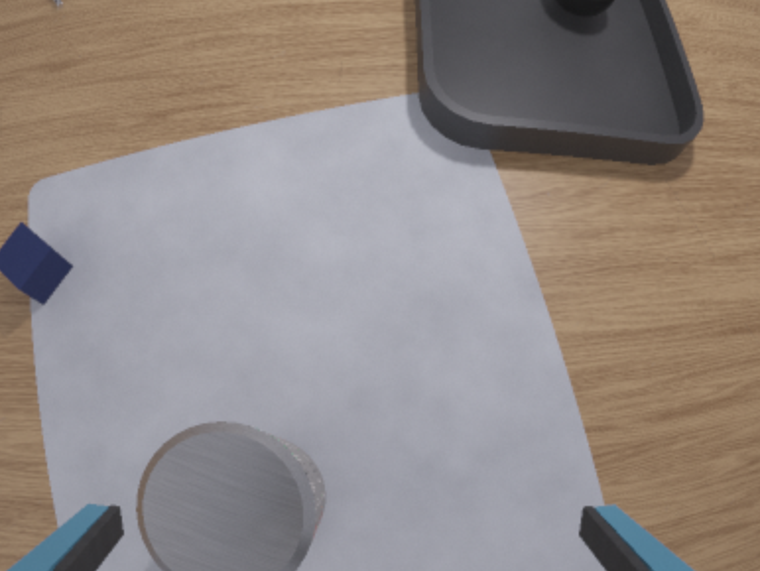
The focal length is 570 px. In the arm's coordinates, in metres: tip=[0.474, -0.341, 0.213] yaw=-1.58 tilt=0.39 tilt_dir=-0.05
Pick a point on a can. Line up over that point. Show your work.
Can: pixel (229, 508)
Going straight down, the gripper lands at: (346, 488)
Gap right in the picture ~ -0.041 m
Gap up in the picture ~ -0.003 m
Picture right, in the arm's axes = (cos(yaw), sin(yaw)) = (cos(-1.58), sin(-1.58)) = (-0.009, -1.000)
Picture up, in the arm's axes = (-sin(yaw), cos(yaw)) = (1.000, -0.009)
Move = gap right * picture right + gap up * picture up = -0.041 * (-0.009, -1.000) + (-0.003) * (1.000, -0.009) = (-0.003, 0.041) m
New position = tip + move = (0.474, -0.341) + (-0.003, 0.041) = (0.471, -0.300) m
Length of the move = sqrt((-0.003)**2 + 0.041**2) = 0.041 m
Already lined up (within 0.02 m)? 0.041 >= 0.02, so no
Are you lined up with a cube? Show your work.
Cube: pixel (32, 264)
Going straight down, the gripper lands at: (346, 488)
Gap right in the picture ~ -0.189 m
Gap up in the picture ~ 0.118 m
Picture right, in the arm's axes = (cos(yaw), sin(yaw)) = (cos(-1.58), sin(-1.58)) = (-0.009, -1.000)
Picture up, in the arm's axes = (-sin(yaw), cos(yaw)) = (1.000, -0.009)
Move = gap right * picture right + gap up * picture up = -0.189 * (-0.009, -1.000) + 0.118 * (1.000, -0.009) = (0.120, 0.188) m
New position = tip + move = (0.474, -0.341) + (0.120, 0.188) = (0.594, -0.153) m
Length of the move = sqrt(0.120**2 + 0.188**2) = 0.223 m
Lined up (within 0.02 m)? 0.223 >= 0.02, so no
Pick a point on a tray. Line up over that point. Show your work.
Tray: pixel (536, 38)
Going straight down, the gripper lands at: (346, 488)
Gap right in the picture ~ 0.146 m
Gap up in the picture ~ 0.318 m
Picture right, in the arm's axes = (cos(yaw), sin(yaw)) = (cos(-1.58), sin(-1.58)) = (-0.009, -1.000)
Picture up, in the arm's axes = (-sin(yaw), cos(yaw)) = (1.000, -0.009)
Move = gap right * picture right + gap up * picture up = 0.146 * (-0.009, -1.000) + 0.318 * (1.000, -0.009) = (0.317, -0.149) m
New position = tip + move = (0.474, -0.341) + (0.317, -0.149) = (0.791, -0.490) m
Length of the move = sqrt(0.317**2 + (-0.149)**2) = 0.350 m
Already lined up (within 0.02 m)? 0.350 >= 0.02, so no
